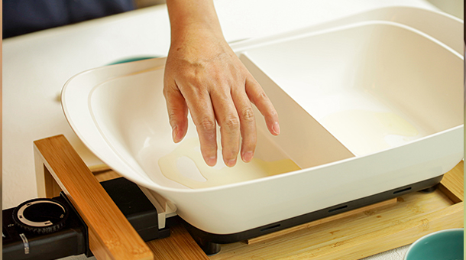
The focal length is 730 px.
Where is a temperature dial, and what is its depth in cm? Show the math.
Location: (40, 216)
Edge pixels: (13, 216), (68, 214)
Size in the image = √((68 − 13)² + (216 − 214)²) = 55 px
Physical size ≈ 4.7 cm
Depth = focal length × physical size / size in the image = 730 × 4.7 / 55 = 62.4 cm
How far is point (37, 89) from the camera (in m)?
0.878
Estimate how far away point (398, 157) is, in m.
0.631
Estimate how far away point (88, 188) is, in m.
0.662
